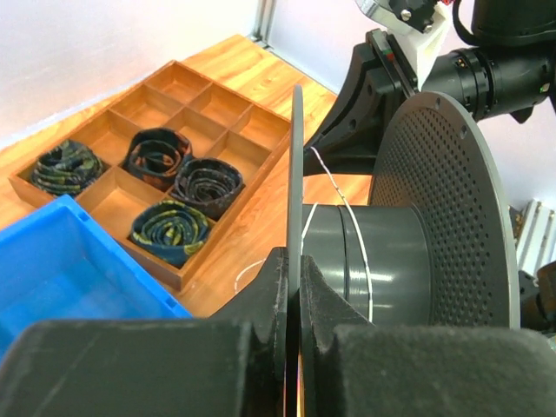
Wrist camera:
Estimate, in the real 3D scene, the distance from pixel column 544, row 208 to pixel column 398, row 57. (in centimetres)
They're about 70.1 cm apart.
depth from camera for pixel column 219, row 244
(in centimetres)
Pixel column 219, row 244 sits about 54.9 cm away.
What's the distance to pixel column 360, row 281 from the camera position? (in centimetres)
The camera is 16.6 cm from pixel column 360, row 281.
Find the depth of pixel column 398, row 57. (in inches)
It's about 9.8 in away.
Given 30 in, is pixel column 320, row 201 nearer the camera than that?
Yes.
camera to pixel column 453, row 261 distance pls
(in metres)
Depth: 0.143 m.
